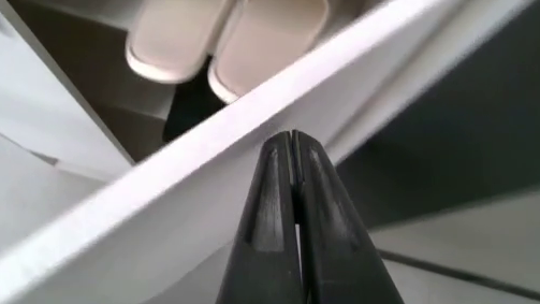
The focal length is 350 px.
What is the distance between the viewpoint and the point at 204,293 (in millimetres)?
930

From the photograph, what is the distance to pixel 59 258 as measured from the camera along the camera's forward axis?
0.356 feet

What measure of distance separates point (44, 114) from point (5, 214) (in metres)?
0.607

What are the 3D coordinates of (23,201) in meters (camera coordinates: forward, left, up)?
(0.918, 0.654, -0.131)

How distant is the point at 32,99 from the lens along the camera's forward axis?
43.6 cm

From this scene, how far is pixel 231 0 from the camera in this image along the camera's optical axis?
0.383m

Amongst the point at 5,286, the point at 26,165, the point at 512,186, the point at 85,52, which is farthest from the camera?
the point at 26,165

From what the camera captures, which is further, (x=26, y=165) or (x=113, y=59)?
(x=26, y=165)

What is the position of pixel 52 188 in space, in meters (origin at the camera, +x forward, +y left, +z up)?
(0.934, 0.586, -0.098)

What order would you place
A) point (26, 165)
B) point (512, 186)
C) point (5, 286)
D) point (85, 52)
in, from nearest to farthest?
point (5, 286)
point (512, 186)
point (85, 52)
point (26, 165)

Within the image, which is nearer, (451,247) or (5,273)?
(5,273)

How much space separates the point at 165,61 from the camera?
353 mm

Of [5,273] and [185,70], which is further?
[185,70]

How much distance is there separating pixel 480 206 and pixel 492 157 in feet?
0.237

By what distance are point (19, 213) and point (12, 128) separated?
42.7cm

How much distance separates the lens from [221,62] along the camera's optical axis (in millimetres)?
361

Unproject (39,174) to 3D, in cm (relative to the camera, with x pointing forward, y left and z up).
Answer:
(93.9, 62.3, -6.1)

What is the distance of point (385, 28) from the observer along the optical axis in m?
0.138

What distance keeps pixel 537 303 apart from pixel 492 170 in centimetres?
101.4

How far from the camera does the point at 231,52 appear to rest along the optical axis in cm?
36.7

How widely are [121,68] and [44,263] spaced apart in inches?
22.48

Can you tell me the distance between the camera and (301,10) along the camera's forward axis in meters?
0.384
